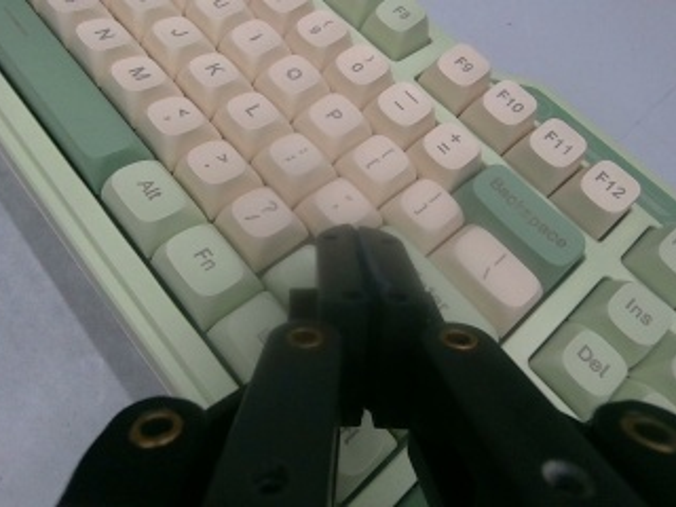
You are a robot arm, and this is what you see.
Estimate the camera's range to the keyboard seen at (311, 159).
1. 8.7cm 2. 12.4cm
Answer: 2
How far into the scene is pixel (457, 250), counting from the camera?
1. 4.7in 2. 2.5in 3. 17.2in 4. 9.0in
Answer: 1
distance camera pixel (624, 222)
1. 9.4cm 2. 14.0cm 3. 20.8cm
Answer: 2
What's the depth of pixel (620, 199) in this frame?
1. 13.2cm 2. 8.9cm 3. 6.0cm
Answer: 1
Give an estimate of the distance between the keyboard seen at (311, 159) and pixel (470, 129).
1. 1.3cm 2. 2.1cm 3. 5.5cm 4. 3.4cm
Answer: 3
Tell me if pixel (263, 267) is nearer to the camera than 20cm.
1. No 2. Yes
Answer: 2
